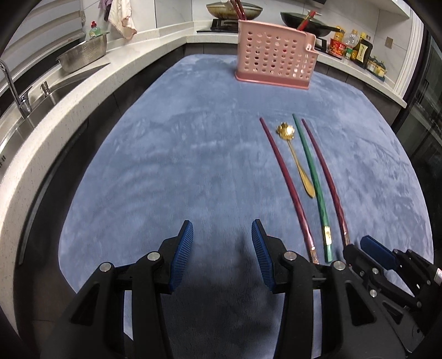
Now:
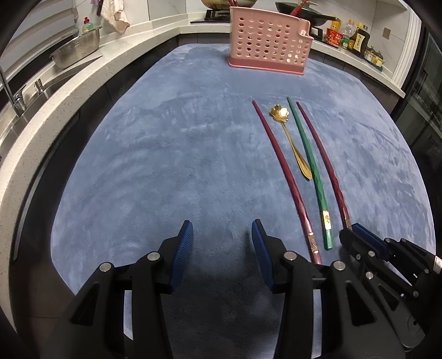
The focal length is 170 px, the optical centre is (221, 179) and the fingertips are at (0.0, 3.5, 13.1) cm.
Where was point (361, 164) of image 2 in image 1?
[361, 180]
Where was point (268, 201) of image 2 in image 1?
[274, 218]
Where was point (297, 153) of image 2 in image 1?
[302, 171]
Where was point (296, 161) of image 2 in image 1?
[300, 179]
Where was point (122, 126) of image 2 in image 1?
[132, 138]
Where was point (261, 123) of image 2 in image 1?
[268, 140]
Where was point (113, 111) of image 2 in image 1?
[122, 122]
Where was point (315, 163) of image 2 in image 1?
[318, 181]
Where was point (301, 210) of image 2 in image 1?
[304, 226]
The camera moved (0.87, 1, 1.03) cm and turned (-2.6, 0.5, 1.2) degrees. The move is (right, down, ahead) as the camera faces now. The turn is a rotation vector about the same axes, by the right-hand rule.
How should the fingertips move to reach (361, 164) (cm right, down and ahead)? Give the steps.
Match in image 1: (361, 180)
Lens distortion: too large to triangulate
Depth by eye ≈ 18.6 cm
Right of the camera ≈ 20.4 cm
Down from the camera ≈ -2.2 cm
Offset = (right, down, depth) − fingertips = (20.4, -2.2, 18.6) − (0.0, 3.5, 13.1) = (20.4, -5.7, 5.5) cm
Between the fingers? no
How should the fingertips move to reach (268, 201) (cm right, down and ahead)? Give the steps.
Match in image 1: (274, 218)
Lens distortion: small
With the camera's turn undone = (274, 218) rotated by (2.6, -0.5, -1.2) degrees = (273, 209)
Parallax in y = 209 − 201 = 8 px, too small to triangulate
Depth by eye ≈ 15.9 cm
Right of the camera ≈ 4.6 cm
Down from the camera ≈ 2.2 cm
Offset = (right, down, depth) − fingertips = (4.6, 2.2, 15.9) − (0.0, 3.5, 13.1) = (4.6, -1.3, 2.8) cm
Between the fingers? no
